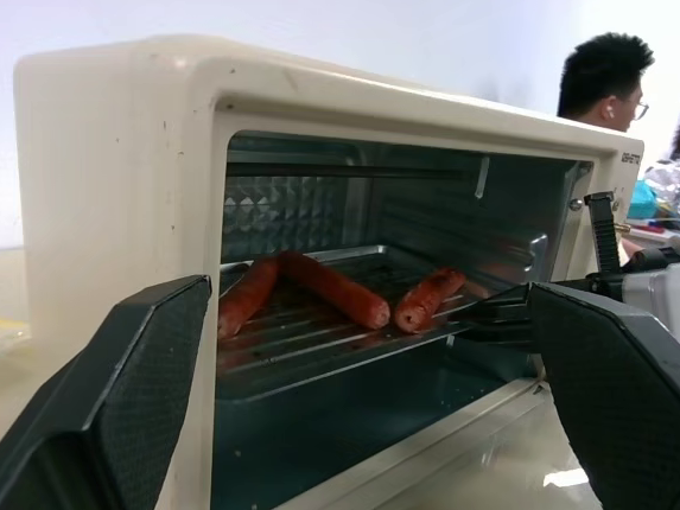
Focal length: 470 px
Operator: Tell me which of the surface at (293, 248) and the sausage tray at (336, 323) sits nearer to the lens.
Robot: the sausage tray at (336, 323)
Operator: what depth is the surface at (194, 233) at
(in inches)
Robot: 4.7 inches
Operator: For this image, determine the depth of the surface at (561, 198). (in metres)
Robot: 0.272 metres
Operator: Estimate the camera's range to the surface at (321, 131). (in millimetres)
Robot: 146 millimetres
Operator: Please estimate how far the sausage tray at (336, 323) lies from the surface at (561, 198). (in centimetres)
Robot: 15.2 centimetres
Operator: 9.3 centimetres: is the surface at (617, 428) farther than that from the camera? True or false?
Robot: false
